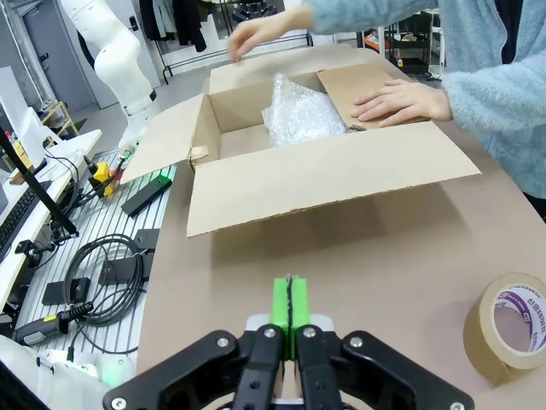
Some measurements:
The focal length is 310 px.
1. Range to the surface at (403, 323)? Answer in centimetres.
30.0 cm or so.
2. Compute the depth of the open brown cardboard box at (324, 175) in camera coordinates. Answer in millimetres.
The depth is 333 mm.
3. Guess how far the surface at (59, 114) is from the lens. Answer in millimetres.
It's roughly 2834 mm from the lens.
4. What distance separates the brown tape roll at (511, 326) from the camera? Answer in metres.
Close to 0.257 m.
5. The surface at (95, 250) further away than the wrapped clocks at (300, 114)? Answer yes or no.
yes
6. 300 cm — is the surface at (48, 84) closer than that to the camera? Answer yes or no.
no
